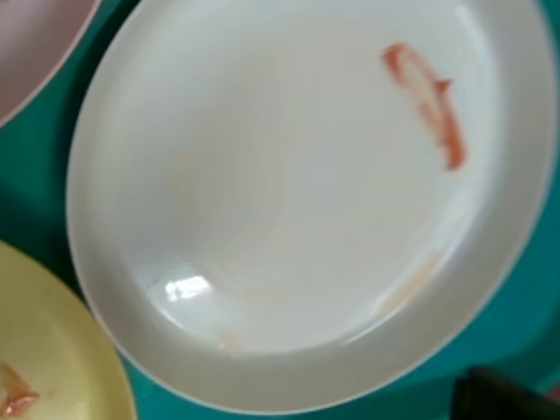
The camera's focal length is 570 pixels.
Question: what's the gap in depth from point (181, 392) to point (441, 387)
In centimetres, please.
Answer: 8.2

Question: what's the gap in depth from point (254, 74) to point (429, 170)
In centimetres, please.
Answer: 4.6

Question: what's the gap in depth from point (44, 207) to point (546, 55)
In centimetres, please.
Answer: 4.3

